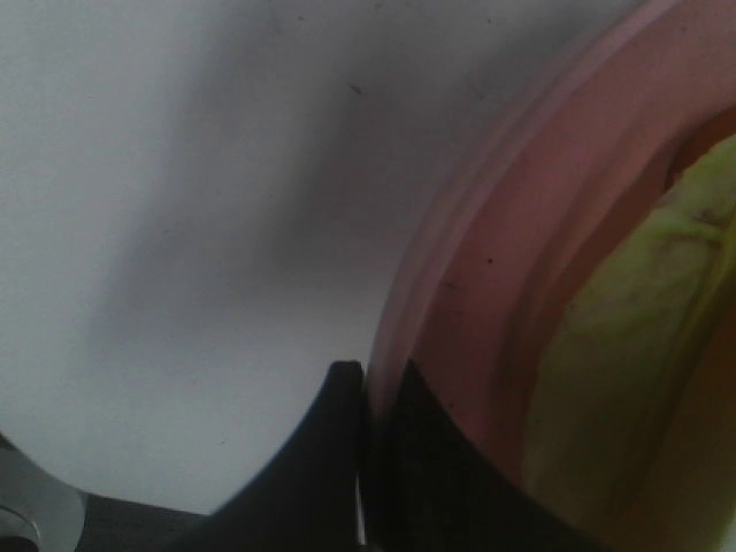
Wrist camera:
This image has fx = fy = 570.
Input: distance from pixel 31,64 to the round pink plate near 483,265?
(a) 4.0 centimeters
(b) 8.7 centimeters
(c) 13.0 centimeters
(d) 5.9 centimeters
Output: c
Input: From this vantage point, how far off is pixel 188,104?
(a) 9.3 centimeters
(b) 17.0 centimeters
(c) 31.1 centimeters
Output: b
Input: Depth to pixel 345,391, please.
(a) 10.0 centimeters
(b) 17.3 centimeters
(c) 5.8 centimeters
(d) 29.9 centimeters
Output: a
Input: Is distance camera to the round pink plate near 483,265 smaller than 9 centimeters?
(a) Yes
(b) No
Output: b
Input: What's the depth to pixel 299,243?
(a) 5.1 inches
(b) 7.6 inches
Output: b
